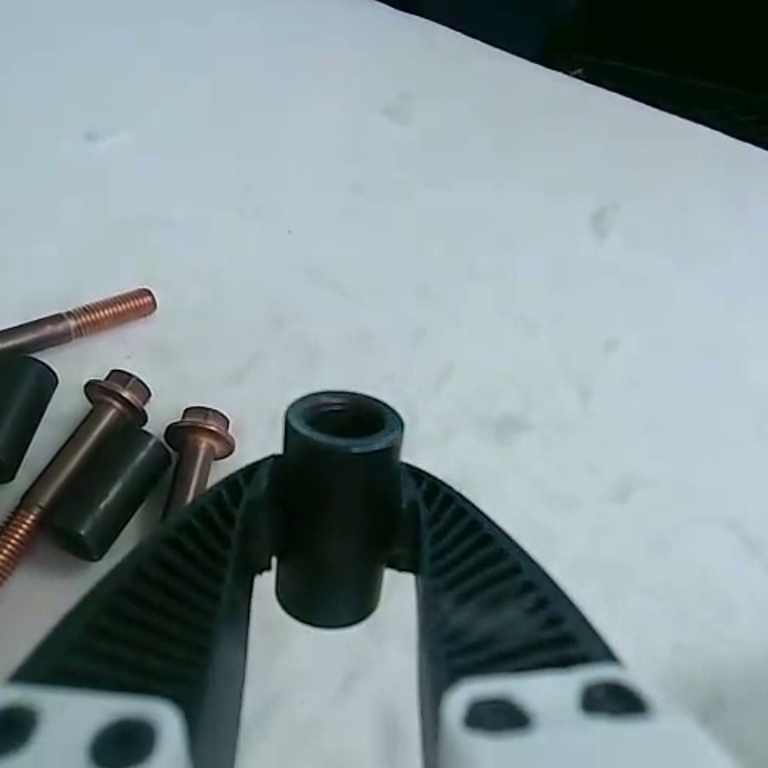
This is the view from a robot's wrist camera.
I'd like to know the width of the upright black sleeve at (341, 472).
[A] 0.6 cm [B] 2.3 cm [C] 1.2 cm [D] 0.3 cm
[B]

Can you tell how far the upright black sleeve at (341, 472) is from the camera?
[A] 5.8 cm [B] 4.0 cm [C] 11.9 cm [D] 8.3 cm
[C]

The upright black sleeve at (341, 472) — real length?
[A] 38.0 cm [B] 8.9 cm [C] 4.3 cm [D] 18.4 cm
[C]

